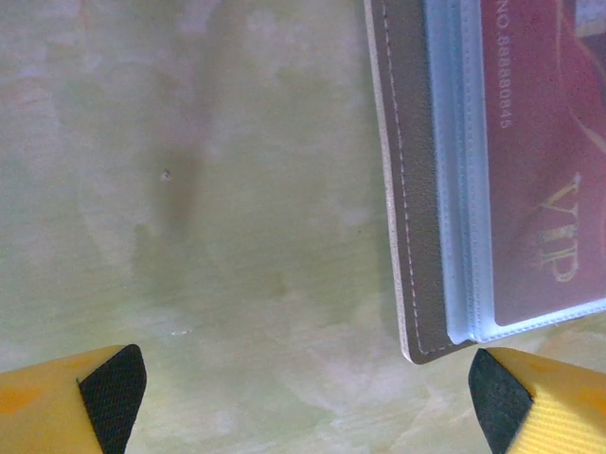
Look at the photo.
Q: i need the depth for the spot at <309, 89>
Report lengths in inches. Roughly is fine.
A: roughly 4 in
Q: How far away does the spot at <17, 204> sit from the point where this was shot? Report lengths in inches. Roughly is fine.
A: roughly 3 in
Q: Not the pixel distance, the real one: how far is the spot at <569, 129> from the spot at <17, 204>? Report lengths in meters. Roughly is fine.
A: roughly 0.13 m
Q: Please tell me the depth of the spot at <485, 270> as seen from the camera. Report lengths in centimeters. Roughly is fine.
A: roughly 10 cm
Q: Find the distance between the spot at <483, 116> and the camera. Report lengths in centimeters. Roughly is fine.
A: roughly 9 cm
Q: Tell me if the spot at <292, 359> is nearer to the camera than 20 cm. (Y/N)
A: Y
